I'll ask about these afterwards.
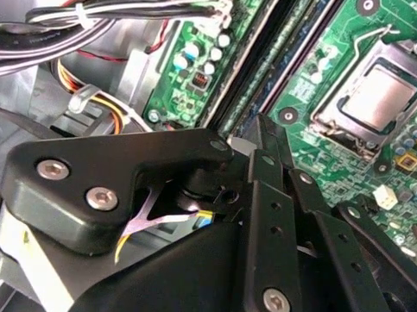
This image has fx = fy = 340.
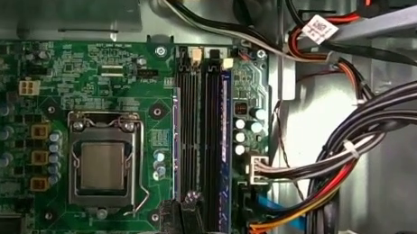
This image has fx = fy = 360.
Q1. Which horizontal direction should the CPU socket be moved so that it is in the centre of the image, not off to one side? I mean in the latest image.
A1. Right.

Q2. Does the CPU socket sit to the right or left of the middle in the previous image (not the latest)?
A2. Right.

